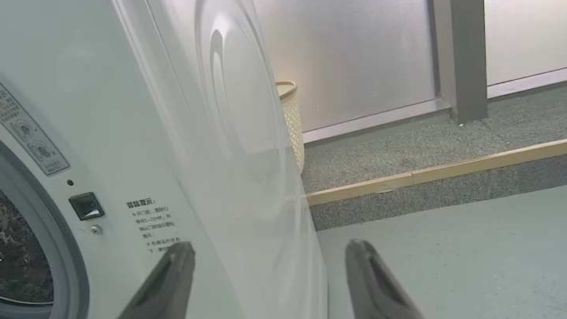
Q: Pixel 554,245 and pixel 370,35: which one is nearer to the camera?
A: The nearer one is pixel 554,245.
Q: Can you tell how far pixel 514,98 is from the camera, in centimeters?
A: Estimated at 120.4 centimetres.
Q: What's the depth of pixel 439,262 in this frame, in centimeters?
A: About 83.5 centimetres.
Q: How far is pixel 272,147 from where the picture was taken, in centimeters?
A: Maybe 56.5 centimetres.
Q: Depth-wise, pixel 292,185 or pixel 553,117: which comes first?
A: That would be pixel 292,185.
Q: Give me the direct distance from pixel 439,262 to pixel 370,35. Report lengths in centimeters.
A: It's about 69.3 centimetres.
